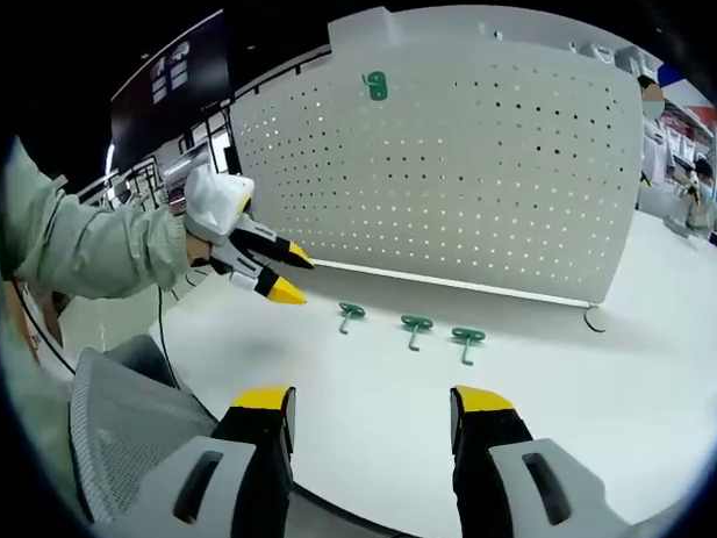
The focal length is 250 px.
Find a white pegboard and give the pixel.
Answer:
[471, 163]

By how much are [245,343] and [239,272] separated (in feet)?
0.493

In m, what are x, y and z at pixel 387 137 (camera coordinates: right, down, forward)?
(0.038, -0.180, 0.301)

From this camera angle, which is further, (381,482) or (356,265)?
(356,265)

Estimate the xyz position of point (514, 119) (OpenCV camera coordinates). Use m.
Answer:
(0.181, -0.180, 0.207)

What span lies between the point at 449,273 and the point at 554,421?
273 mm

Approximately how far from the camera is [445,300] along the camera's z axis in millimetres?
356

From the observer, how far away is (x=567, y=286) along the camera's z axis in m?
0.275

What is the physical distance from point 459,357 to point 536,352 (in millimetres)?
106

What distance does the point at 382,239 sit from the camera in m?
0.401

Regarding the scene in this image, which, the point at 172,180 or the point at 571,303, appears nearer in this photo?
the point at 571,303

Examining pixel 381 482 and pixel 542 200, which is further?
pixel 542 200

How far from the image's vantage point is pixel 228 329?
0.377 meters

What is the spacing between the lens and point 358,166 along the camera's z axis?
34.7 centimetres

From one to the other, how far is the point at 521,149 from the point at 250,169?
0.490 metres

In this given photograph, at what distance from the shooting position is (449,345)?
28.5 centimetres

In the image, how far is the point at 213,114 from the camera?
1.605 ft

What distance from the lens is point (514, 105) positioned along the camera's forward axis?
19.7 cm
